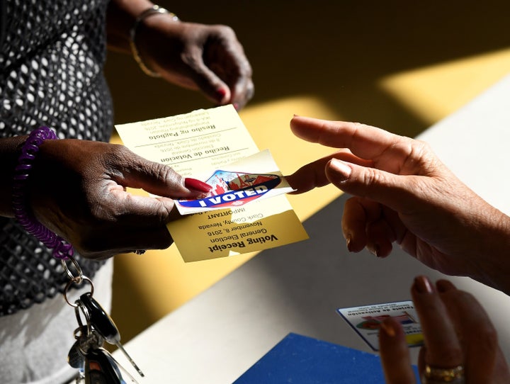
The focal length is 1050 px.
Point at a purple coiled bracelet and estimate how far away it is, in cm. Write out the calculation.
Pixel: (22, 198)
Endpoints: (32, 131), (54, 257)
Size in pixels = sqrt((54 - 32)^2 + (257 - 131)^2) = 128 px
Physical size ≈ 8.2 cm
Distance from the camera = focal length * physical size / size in pixels = 1050 * 8.2 / 128 = 67.3 cm
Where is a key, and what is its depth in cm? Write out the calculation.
Pixel: (105, 326)
Endpoints: (83, 294), (142, 376)
Size in pixels = sqrt((142 - 83)^2 + (376 - 294)^2) = 101 px
Physical size ≈ 6.3 cm
Distance from the camera = focal length * physical size / size in pixels = 1050 * 6.3 / 101 = 65.5 cm
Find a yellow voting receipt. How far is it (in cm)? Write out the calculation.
Pixel: (230, 176)
Endpoints: (161, 118), (275, 246)
Size in pixels = sqrt((275 - 161)^2 + (246 - 118)^2) = 171 px
Physical size ≈ 11.7 cm
Distance from the camera = focal length * physical size / size in pixels = 1050 * 11.7 / 171 = 71.8 cm
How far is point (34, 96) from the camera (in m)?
0.799
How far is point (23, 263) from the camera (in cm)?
80.7
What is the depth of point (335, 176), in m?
0.678
